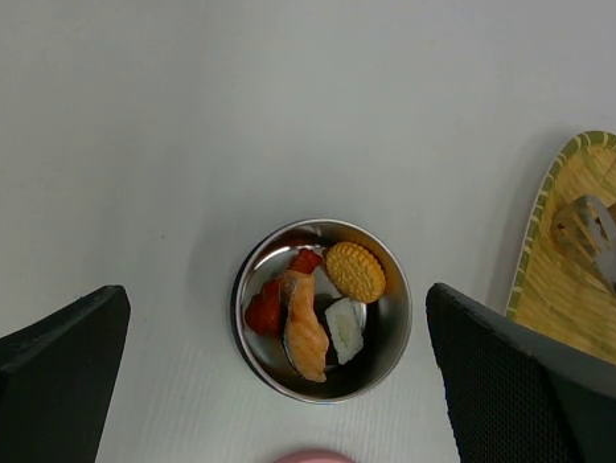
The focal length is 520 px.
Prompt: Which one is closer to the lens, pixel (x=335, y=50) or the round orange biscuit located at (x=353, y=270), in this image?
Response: The round orange biscuit located at (x=353, y=270).

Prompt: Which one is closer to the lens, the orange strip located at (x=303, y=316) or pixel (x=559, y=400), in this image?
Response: Pixel (x=559, y=400).

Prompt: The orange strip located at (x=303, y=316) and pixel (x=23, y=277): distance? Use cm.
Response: About 19.6 cm.

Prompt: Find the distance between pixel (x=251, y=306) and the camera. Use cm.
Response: About 36.6 cm.

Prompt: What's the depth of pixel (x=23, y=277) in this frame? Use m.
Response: About 0.344 m.

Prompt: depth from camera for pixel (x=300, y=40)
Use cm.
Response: About 43.0 cm.

